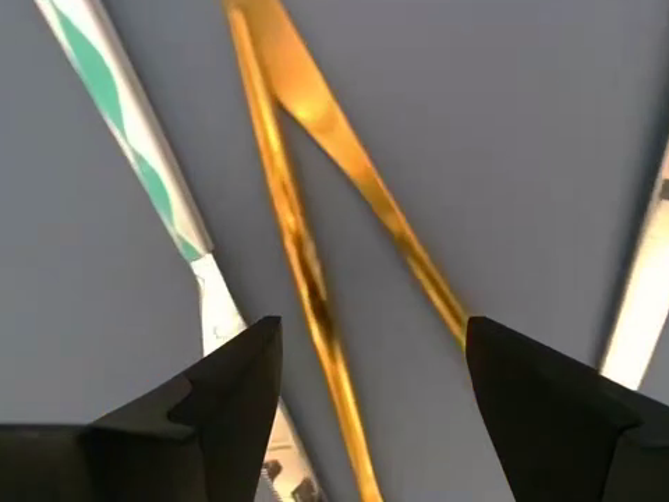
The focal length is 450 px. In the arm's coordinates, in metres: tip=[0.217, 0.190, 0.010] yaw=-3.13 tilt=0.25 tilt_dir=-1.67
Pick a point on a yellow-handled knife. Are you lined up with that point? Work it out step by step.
Yellow-handled knife: at (662, 239)
Where the gripper would land: (366, 318)
Gap right in the picture ≈ 0.080 m
Gap up in the picture ≈ 0.022 m
Picture right, in the arm's axes = (cos(yaw), sin(yaw)) = (cos(-3.13), sin(-3.13)) = (-1.000, -0.012)
Picture up, in the arm's axes = (-sin(yaw), cos(yaw)) = (0.012, -1.000)
Move = gap right * picture right + gap up * picture up = 0.080 * (-1.000, -0.012) + 0.022 * (0.012, -1.000) = (-0.080, -0.023) m
Goal = tip + move = (0.217, 0.190) + (-0.080, -0.023) = (0.137, 0.167) m
Length of the move = sqrt((-0.080)^2 + (-0.023)^2) = 0.083 m
Lined up (within 0.02 m)? 0.083 >= 0.02, so no
